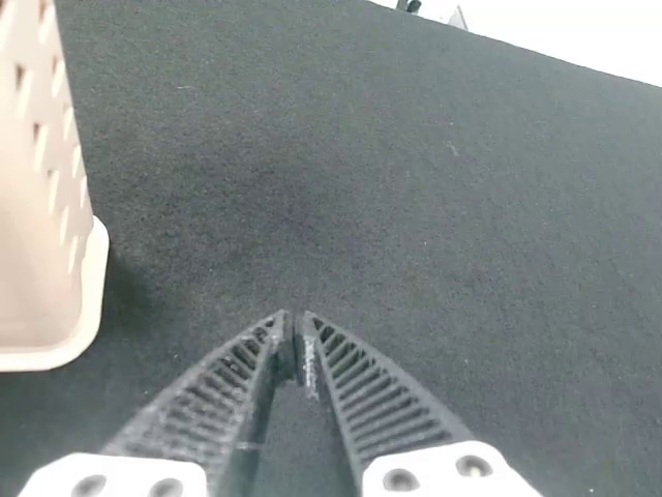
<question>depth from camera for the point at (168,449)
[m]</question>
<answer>0.081 metres</answer>
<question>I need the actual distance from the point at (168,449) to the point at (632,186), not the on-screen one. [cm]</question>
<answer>31.5 centimetres</answer>
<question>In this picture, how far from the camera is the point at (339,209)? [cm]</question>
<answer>23.4 centimetres</answer>
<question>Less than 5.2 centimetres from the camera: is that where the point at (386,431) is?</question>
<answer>No</answer>
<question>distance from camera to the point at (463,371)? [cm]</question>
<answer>20.1 centimetres</answer>
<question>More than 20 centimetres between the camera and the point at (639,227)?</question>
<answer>Yes</answer>
